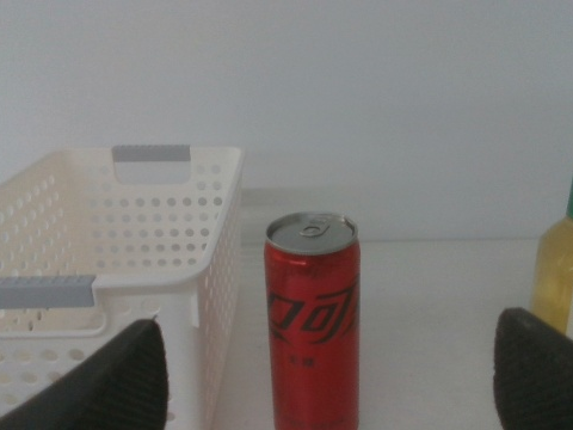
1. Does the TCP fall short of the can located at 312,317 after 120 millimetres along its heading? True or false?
true
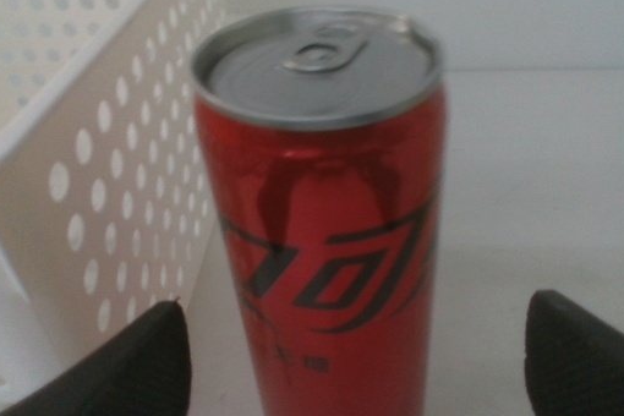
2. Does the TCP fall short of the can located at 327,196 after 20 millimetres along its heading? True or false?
true
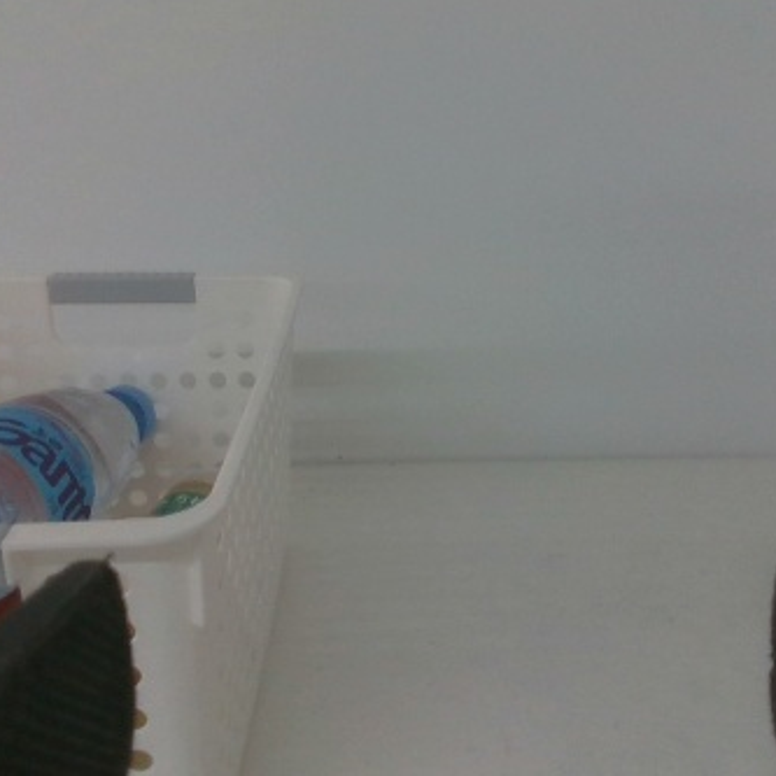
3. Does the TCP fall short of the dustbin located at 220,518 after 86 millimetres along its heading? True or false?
true
